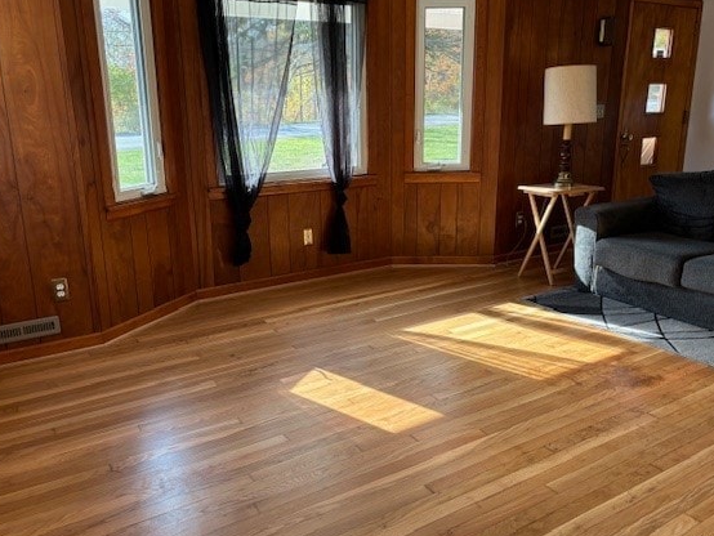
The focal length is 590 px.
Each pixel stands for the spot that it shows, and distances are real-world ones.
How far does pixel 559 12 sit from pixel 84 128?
354cm

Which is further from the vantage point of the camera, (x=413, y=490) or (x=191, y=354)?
(x=191, y=354)

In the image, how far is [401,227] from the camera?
4767 millimetres

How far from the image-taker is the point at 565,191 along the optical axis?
4196mm

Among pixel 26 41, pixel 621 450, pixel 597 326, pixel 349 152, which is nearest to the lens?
pixel 621 450

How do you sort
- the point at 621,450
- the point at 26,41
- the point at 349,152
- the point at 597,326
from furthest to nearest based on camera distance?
the point at 349,152
the point at 597,326
the point at 26,41
the point at 621,450

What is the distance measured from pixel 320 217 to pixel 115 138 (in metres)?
1.56

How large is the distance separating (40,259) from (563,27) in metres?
4.02

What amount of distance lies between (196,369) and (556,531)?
6.27 ft

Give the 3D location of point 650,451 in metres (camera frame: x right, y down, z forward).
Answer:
(1.13, 0.70, 2.27)

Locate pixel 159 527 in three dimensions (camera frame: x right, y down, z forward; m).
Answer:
(-0.63, 0.83, 1.94)

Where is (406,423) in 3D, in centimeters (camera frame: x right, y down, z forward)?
(21, 65, 251)

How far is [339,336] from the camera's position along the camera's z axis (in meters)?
3.45

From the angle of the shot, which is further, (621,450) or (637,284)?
(637,284)

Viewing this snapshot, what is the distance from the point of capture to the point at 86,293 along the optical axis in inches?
130

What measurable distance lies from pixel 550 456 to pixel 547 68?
3192mm

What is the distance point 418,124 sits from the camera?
4.56 meters

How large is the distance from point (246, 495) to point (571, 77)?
137 inches

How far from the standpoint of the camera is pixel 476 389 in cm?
279

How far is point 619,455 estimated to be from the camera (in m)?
2.25

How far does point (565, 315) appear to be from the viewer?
371 centimetres

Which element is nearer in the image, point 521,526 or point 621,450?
point 521,526

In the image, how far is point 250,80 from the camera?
388cm
